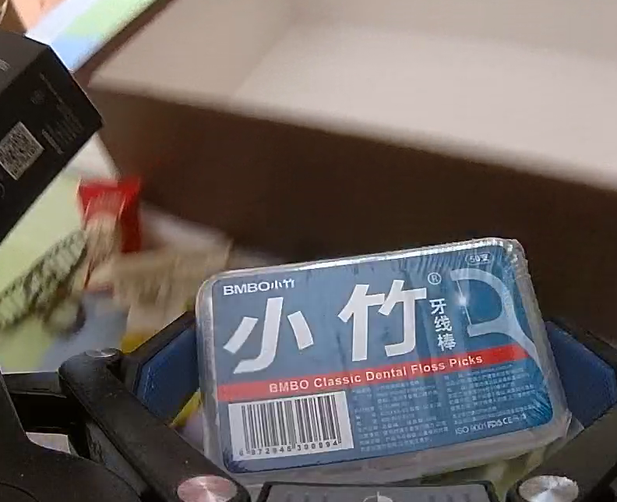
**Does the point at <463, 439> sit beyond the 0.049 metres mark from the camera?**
yes

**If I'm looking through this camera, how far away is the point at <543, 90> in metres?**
about 0.387 metres

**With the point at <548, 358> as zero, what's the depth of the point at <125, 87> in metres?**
about 0.166 metres

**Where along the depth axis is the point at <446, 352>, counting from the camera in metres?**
about 0.117 metres

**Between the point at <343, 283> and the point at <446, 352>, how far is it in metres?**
about 0.027 metres

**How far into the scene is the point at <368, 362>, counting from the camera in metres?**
about 0.118 metres

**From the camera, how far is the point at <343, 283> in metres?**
about 0.127 metres

